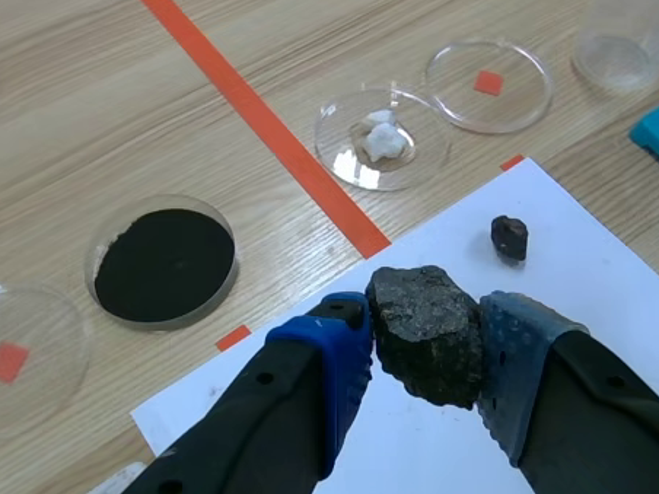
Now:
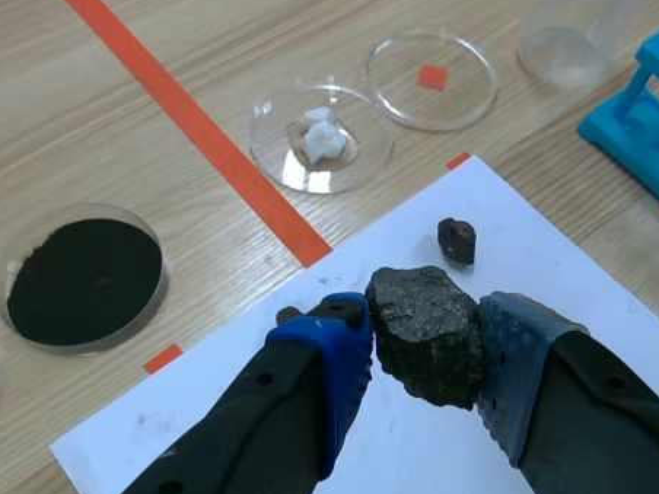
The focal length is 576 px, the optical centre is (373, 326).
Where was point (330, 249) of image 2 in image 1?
[388, 243]
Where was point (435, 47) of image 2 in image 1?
[492, 54]
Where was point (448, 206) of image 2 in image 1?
[501, 205]
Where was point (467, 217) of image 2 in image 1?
[519, 216]
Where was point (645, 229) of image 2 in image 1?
out of view
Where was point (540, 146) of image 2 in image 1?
[592, 150]
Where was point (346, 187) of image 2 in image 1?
[404, 185]
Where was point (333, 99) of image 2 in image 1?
[394, 103]
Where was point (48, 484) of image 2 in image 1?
[130, 445]
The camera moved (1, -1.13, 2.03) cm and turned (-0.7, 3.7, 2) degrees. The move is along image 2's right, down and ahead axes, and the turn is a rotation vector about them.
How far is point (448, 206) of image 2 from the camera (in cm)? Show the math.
Match in image 1: (501, 205)
Lens distortion: small
With the camera's turn undone = (501, 205) rotated by (0.7, -3.7, -2) degrees = (458, 195)
Shift in y = 195 - 206 = -11 px
Pixels from centre = 195 - 326 = -131 px
Depth = (focal length · move down - pixels from centre · move ahead) / shift = (576 · (-1.13) - (-131) · 2.03) / (-11) = (-650.88 - (-265.93)) / (-11) = -384.95 / (-11) = 35.0 cm
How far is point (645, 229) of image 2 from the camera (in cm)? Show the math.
Match in image 1: out of view, so can't triangulate
Depth by eye ≈ 35.9 cm
